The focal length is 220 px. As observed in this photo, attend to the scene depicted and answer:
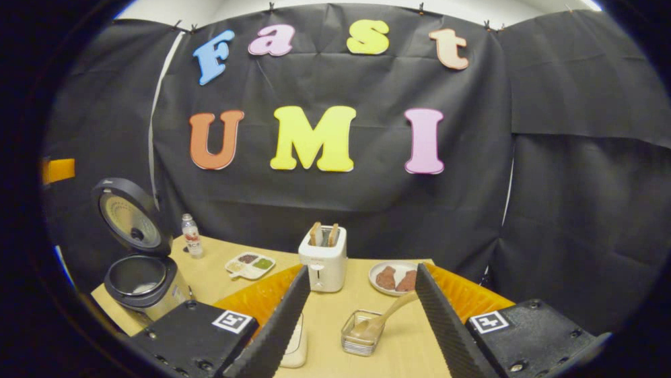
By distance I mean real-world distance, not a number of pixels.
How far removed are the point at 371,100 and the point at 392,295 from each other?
0.83 m

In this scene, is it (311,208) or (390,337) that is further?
(311,208)

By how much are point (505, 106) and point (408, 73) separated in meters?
0.53

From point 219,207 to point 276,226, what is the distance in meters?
0.30

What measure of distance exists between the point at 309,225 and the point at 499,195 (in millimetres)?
891

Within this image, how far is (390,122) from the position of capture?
84.0 centimetres

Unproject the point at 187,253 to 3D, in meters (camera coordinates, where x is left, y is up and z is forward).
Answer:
(0.636, -0.305, 0.717)

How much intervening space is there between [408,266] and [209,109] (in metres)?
1.14

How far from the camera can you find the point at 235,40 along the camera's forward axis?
766 mm

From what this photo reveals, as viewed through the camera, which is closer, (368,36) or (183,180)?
(368,36)

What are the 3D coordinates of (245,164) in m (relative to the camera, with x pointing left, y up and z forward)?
(0.398, 0.120, 0.893)

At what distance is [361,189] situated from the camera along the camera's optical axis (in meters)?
0.87

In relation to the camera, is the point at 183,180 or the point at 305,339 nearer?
the point at 305,339

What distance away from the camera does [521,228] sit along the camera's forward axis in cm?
68.2

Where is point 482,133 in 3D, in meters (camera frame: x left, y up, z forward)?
(-0.663, 0.285, 0.787)

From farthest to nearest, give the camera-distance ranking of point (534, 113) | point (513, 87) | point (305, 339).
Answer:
1. point (513, 87)
2. point (534, 113)
3. point (305, 339)

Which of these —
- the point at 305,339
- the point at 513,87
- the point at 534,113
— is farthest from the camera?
the point at 513,87

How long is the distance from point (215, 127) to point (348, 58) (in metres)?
0.70

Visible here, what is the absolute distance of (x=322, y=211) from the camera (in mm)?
895

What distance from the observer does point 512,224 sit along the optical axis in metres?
0.74

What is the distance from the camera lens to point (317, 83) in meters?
0.83

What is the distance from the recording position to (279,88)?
84.1 cm

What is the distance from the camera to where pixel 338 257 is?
565mm
